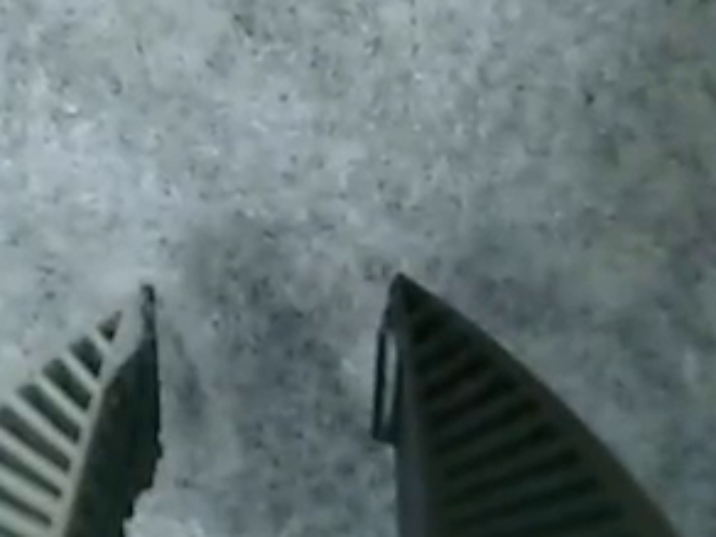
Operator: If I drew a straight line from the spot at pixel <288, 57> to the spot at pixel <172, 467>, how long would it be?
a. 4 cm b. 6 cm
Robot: b
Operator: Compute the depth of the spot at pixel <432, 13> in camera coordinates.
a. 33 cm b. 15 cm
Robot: b
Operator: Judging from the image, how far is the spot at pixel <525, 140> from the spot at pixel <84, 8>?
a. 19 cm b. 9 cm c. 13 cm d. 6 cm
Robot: d
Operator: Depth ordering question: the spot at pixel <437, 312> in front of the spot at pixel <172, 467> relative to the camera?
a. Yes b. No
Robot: a
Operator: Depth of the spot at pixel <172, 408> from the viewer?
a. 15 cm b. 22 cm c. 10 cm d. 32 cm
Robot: a
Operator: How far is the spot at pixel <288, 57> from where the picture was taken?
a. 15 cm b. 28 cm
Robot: a
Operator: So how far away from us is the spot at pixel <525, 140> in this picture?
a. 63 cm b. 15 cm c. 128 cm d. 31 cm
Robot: b
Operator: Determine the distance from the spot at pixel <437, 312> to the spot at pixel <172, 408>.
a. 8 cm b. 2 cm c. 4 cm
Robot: c
